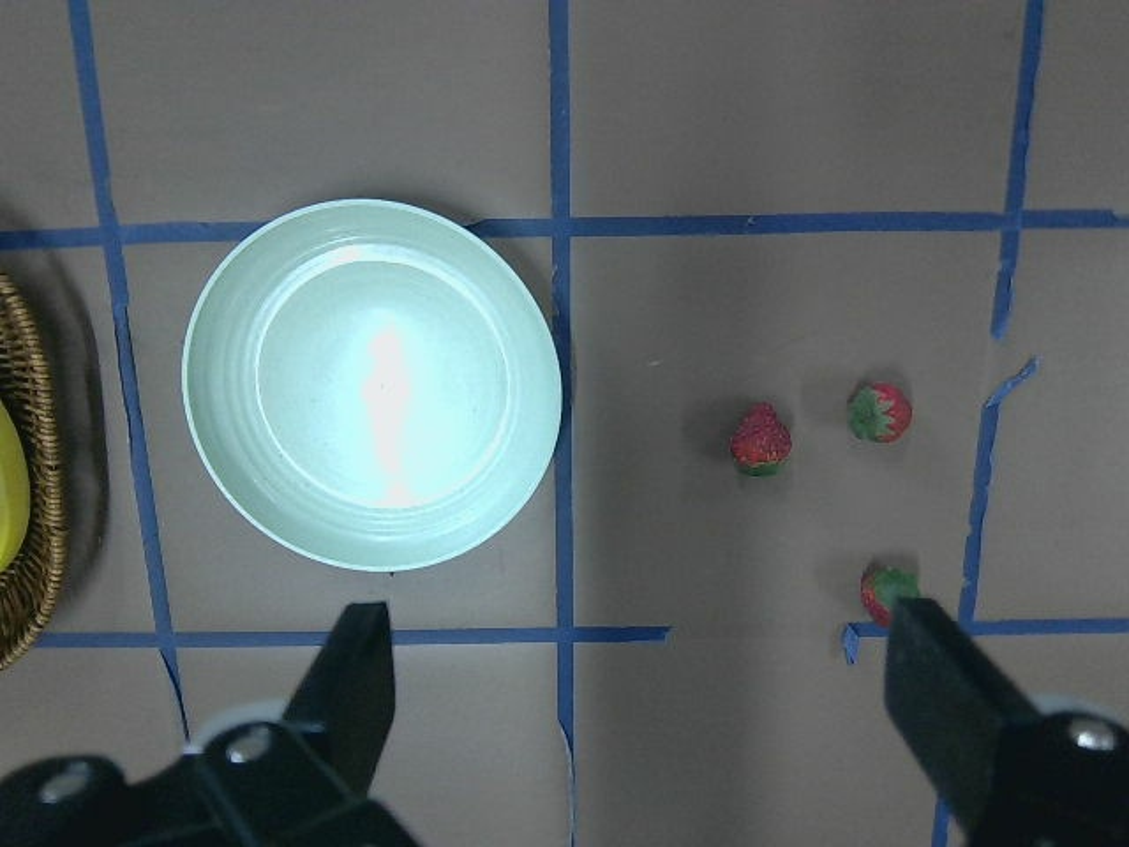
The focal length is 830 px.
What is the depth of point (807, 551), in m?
0.481
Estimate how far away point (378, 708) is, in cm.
13.6
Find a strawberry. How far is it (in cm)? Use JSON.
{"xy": [759, 445], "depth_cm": 43.6}
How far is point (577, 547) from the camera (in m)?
0.479
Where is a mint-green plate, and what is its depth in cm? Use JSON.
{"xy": [371, 378], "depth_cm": 44.8}
